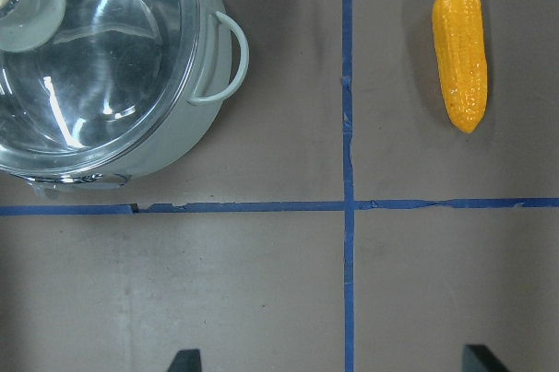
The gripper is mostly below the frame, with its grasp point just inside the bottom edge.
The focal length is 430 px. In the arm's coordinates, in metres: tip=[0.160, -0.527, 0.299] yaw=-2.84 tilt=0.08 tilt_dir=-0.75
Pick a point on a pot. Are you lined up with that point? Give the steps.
Pot: pixel (115, 83)
Going straight down, the gripper lands at: (321, 250)
Error right in the image ≈ -0.191 m
Error up in the image ≈ 0.168 m
Image right, in the arm's axes = (cos(yaw), sin(yaw)) = (cos(-2.84), sin(-2.84)) = (-0.955, -0.297)
Image up, in the arm's axes = (-sin(yaw), cos(yaw)) = (0.297, -0.955)
Move = error right × image right + error up × image up = -0.191 × (-0.955, -0.297) + 0.168 × (0.297, -0.955) = (0.232, -0.104) m
New position = tip + move = (0.160, -0.527) + (0.232, -0.104) = (0.392, -0.631) m
Distance to move = √(0.232² + (-0.104)²) = 0.254 m
Lined up (within 0.02 m)? 0.254 ≥ 0.02, so no
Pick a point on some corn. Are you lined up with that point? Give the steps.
Corn: pixel (457, 27)
Going straight down, the gripper lands at: (321, 250)
Error right in the image ≈ 0.132 m
Error up in the image ≈ 0.218 m
Image right, in the arm's axes = (cos(yaw), sin(yaw)) = (cos(-2.84), sin(-2.84)) = (-0.955, -0.297)
Image up, in the arm's axes = (-sin(yaw), cos(yaw)) = (0.297, -0.955)
Move = error right × image right + error up × image up = 0.132 × (-0.955, -0.297) + 0.218 × (0.297, -0.955) = (-0.061, -0.247) m
New position = tip + move = (0.160, -0.527) + (-0.061, -0.247) = (0.099, -0.774) m
Distance to move = √((-0.061)² + (-0.247)²) = 0.254 m
Lined up (within 0.02 m)? 0.254 ≥ 0.02, so no
